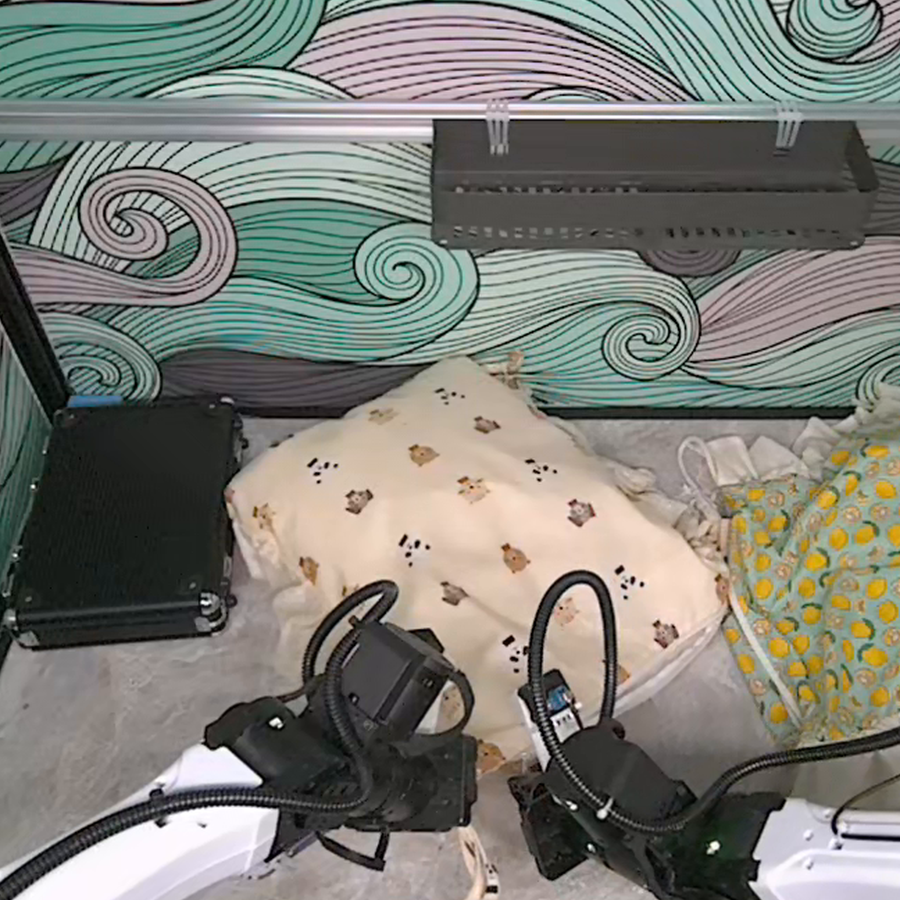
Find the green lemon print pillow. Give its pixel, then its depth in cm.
(899, 564), 102.2 cm
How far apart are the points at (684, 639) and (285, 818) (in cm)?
53.0
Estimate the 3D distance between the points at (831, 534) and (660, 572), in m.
0.199
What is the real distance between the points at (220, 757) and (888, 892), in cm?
36.9
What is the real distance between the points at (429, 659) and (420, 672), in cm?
1.1
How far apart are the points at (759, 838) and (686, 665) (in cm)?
37.5
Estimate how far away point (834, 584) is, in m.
1.032
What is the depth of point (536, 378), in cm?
125.0
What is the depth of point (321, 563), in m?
0.983
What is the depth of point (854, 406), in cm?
126.0
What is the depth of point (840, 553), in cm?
105.7
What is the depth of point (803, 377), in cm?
124.3
